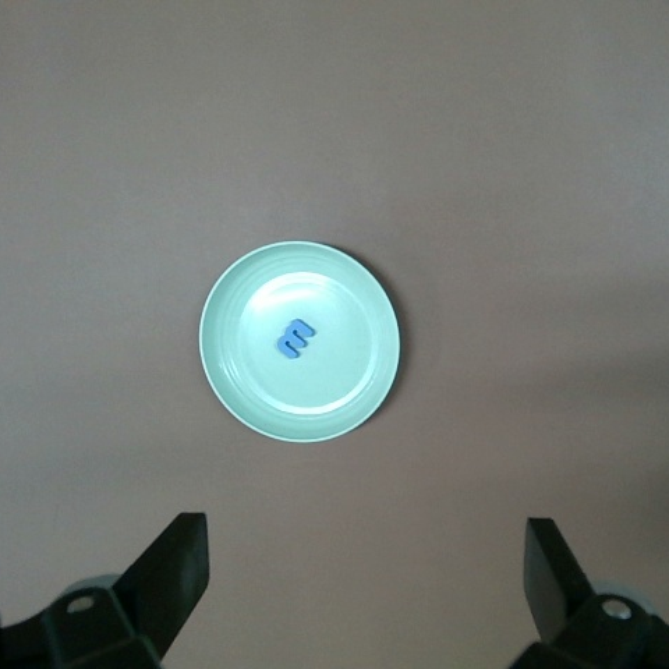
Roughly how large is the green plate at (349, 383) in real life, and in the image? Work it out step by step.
True span ~ 20.0 cm
Opposite edges: (232, 265), (367, 419)
Span in pixels = sqrt((367 - 232)**2 + (419 - 265)**2) = 205 px
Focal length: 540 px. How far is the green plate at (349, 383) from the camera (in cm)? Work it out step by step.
Depth = focal length * true span / span in pixels = 540 * 20.0 / 205 = 52.7 cm
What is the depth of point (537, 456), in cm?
55.5
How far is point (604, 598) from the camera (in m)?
0.110
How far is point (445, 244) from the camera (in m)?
0.531
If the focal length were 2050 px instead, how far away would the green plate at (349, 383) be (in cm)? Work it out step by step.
Depth = focal length * true span / span in pixels = 2050 * 20.0 / 205 = 200.0 cm
